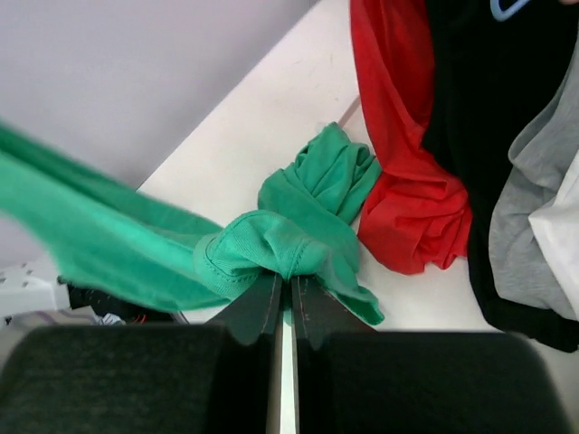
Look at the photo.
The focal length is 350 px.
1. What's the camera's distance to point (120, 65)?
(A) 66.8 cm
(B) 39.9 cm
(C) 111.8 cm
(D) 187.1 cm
A
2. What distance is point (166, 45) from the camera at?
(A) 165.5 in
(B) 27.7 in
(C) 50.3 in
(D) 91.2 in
B
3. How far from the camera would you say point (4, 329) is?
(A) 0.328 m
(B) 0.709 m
B
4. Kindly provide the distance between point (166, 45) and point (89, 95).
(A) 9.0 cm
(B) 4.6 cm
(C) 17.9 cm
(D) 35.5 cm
C
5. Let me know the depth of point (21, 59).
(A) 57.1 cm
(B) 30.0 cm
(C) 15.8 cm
A
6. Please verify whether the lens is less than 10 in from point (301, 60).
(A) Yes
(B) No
B
